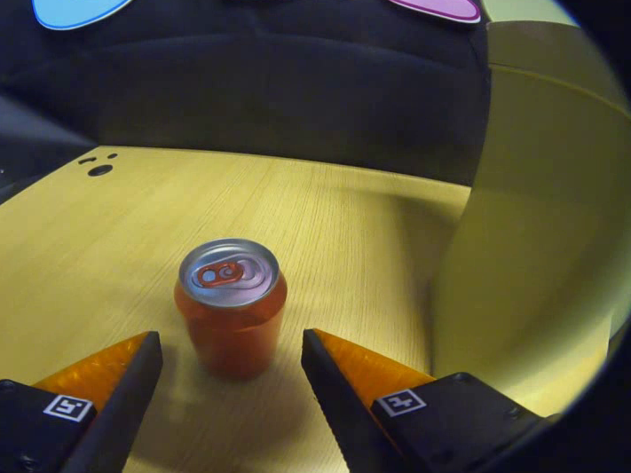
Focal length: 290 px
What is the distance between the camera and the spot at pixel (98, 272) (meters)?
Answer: 0.245
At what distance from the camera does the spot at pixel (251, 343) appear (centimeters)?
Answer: 14.6
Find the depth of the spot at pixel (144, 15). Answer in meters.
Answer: 0.251
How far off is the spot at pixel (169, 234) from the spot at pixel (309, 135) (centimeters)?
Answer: 30.6
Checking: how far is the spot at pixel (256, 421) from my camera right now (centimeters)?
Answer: 16.4
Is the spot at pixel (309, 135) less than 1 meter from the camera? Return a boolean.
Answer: true
